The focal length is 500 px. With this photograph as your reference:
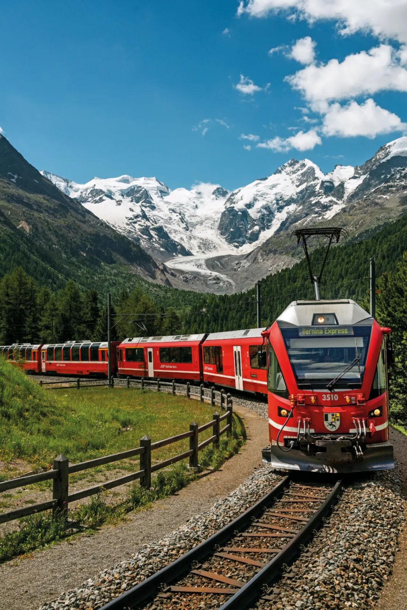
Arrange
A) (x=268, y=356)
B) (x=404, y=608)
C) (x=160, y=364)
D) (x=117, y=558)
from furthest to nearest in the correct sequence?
1. (x=160, y=364)
2. (x=268, y=356)
3. (x=117, y=558)
4. (x=404, y=608)

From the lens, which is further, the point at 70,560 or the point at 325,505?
the point at 325,505

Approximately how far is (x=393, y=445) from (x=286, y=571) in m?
10.5

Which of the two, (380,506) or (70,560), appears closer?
(70,560)

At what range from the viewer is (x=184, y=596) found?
6137 mm

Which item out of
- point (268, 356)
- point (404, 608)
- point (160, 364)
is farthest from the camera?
point (160, 364)

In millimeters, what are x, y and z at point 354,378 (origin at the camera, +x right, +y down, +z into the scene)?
(3224, 1570, 10789)

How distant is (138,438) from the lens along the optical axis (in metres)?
18.3

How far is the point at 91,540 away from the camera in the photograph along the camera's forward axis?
27.5 ft

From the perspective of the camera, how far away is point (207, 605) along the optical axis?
590 cm

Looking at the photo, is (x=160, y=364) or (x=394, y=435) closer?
(x=394, y=435)

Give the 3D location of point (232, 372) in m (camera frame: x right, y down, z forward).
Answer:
(1.74, 4.02, 29.97)

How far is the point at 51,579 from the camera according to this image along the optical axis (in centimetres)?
682

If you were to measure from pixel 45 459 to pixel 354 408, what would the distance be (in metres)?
8.84

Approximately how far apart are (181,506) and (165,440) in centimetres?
171

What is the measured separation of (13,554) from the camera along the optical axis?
7.73 m

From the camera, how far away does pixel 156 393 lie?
110 feet

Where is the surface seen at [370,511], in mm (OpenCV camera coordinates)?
(2919, 3612, 8820)

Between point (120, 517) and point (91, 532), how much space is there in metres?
0.90

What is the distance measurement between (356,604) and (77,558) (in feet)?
13.3

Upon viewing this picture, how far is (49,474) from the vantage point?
29.0ft

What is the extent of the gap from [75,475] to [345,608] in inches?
366

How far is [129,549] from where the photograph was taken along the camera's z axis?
25.7ft
